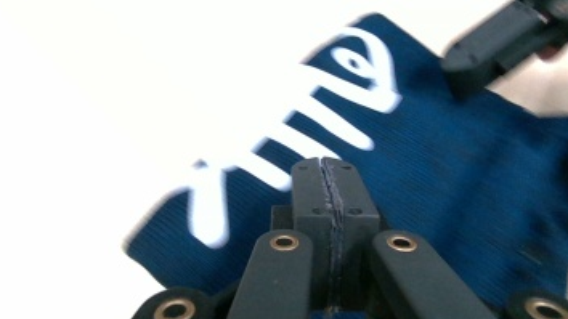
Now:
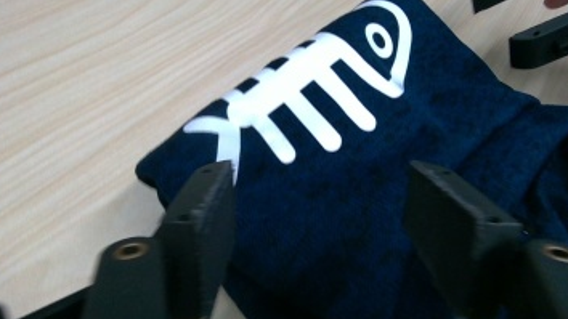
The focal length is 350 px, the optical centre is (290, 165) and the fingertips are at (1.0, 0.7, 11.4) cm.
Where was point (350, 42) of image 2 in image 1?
[328, 70]
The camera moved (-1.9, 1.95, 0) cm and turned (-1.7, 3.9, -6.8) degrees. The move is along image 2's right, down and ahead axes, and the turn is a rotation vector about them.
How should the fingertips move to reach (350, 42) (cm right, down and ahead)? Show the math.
In image 1: (328, 70)
Lens distortion: small
With the camera's turn undone = (328, 70) rotated by (1.7, -3.9, 6.8) degrees = (316, 63)
Parallax in x = 316 - 350 = -34 px
Pixels from centre = 316 - 290 = 26 px
Depth = (focal length × move right - pixels from centre × move ahead) / parallax = (350 × (-1.9) - 26 × 0) / (-34) = (-665 - 0) / (-34) = -665 / (-34) = 19.6 cm
Right of the camera = (x - centre x) × depth / focal length = (350 - 290) × 19.6 / 350 = 3.4 cm
Down from the camera = (y - centre y) × depth / focal length = (42 - 165) × 19.6 / 350 = -6.9 cm
From the fingertips = (right, down, depth) - fingertips = (3.4, -6.9, 19.6) - (1.0, 0.7, 11.4) = (2.4, -7.6, 8.2) cm
Between the fingers? no
